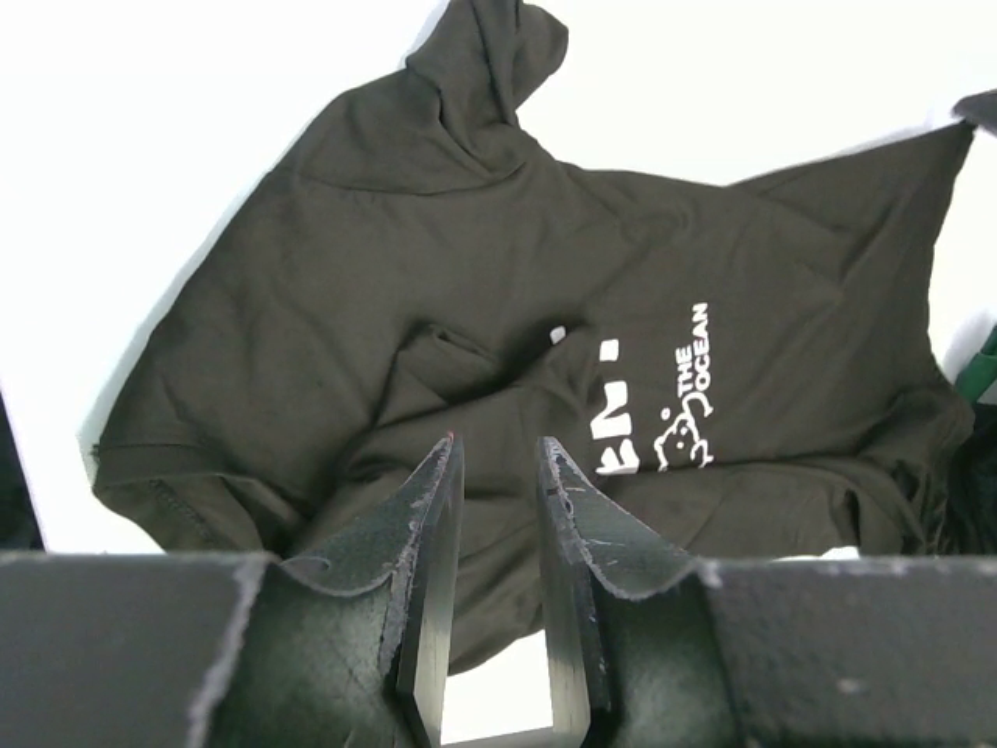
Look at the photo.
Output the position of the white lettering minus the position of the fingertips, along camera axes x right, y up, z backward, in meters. [0.130, 0.003, -0.269]
